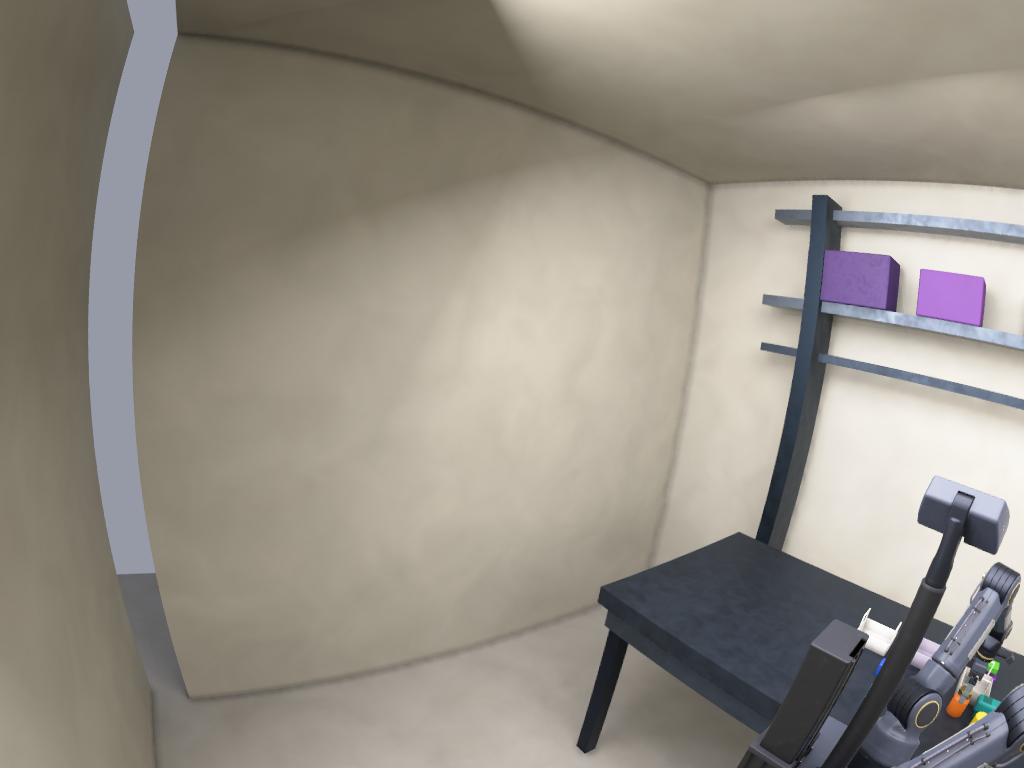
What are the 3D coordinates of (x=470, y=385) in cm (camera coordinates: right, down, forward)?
(-17.4, 0.6, 210.2)

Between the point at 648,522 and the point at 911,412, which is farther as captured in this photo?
the point at 648,522

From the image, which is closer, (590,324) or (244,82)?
(244,82)

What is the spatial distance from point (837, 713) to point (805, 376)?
1494mm

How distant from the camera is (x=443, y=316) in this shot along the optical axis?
1.97 m

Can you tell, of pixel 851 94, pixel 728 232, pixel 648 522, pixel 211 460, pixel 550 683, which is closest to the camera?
pixel 851 94

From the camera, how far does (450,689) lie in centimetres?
207.3

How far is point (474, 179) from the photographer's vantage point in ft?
6.26

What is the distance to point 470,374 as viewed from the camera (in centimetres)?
209.1

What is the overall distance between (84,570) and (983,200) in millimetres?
3677

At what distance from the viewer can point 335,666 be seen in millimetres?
1992

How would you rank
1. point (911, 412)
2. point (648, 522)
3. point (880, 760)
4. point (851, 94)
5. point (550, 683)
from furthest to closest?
1. point (648, 522)
2. point (550, 683)
3. point (911, 412)
4. point (851, 94)
5. point (880, 760)

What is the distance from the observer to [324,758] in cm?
151.9

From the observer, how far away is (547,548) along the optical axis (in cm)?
256.1

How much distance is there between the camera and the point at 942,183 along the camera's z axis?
1.57m

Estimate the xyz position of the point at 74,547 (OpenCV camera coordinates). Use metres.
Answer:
(-1.274, 0.476, 1.013)

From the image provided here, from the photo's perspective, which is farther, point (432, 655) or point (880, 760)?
point (432, 655)

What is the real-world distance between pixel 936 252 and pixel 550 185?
6.018 feet

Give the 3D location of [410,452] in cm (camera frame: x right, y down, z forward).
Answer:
(-41.4, 28.0, 200.9)

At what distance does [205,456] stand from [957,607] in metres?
3.22

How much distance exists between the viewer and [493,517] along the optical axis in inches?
91.18

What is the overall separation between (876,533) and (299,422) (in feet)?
8.56

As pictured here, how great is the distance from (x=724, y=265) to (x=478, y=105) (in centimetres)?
166.6
